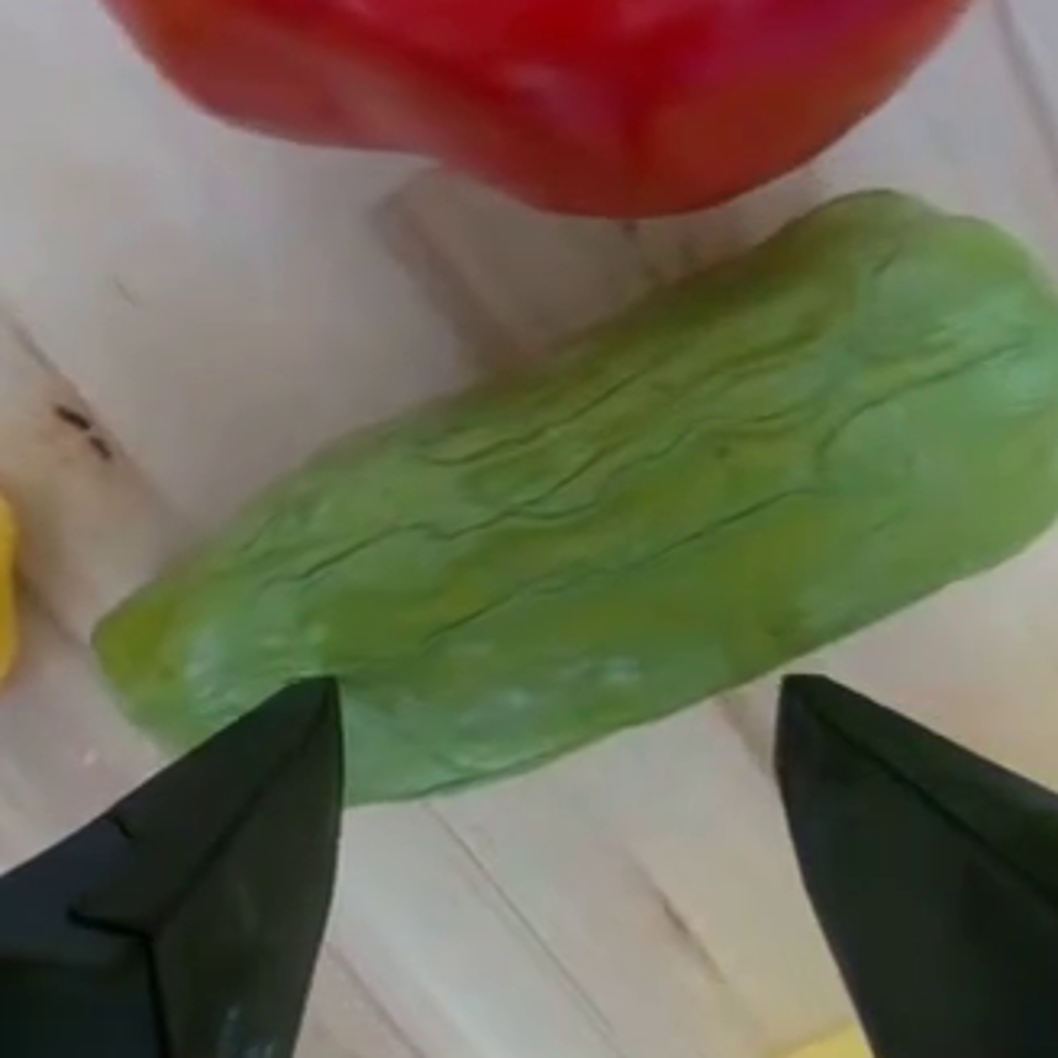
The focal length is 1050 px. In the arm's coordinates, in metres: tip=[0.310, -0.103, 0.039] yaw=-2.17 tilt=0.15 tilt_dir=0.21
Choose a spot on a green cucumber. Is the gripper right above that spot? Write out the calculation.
Green cucumber: at (614, 514)
Spot straight below the gripper: (569, 687)
Error right in the picture ≈ 0.004 m
Error up in the picture ≈ 0.020 m
Picture right, in the arm's axes = (cos(yaw), sin(yaw)) = (cos(-2.17), sin(-2.17)) = (-0.564, -0.826)
Picture up, in the arm's axes = (-sin(yaw), cos(yaw)) = (0.826, -0.564)
Move = error right × picture right + error up × picture up = 0.004 × (-0.564, -0.826) + 0.020 × (0.826, -0.564) = (0.014, -0.015) m
Target = tip + move = (0.310, -0.103) + (0.014, -0.015) = (0.324, -0.118) m
Distance to move = √(0.014² + (-0.015)²) = 0.021 m
Lined up (within 0.02 m)? 0.021 ≥ 0.02, so no
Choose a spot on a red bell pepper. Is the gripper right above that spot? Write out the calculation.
Red bell pepper: at (546, 40)
Spot straight below the gripper: (569, 687)
Error right in the picture ≈ -0.002 m
Error up in the picture ≈ 0.059 m
Picture right, in the arm's axes = (cos(yaw), sin(yaw)) = (cos(-2.17), sin(-2.17)) = (-0.564, -0.826)
Picture up, in the arm's axes = (-sin(yaw), cos(yaw)) = (0.826, -0.564)
Move = error right × picture right + error up × picture up = -0.002 × (-0.564, -0.826) + 0.059 × (0.826, -0.564) = (0.050, -0.032) m
Target = tip + move = (0.310, -0.103) + (0.050, -0.032) = (0.360, -0.135) m
Distance to move = √(0.050² + (-0.032)²) = 0.059 m
Lined up (within 0.02 m)? 0.059 ≥ 0.02, so no
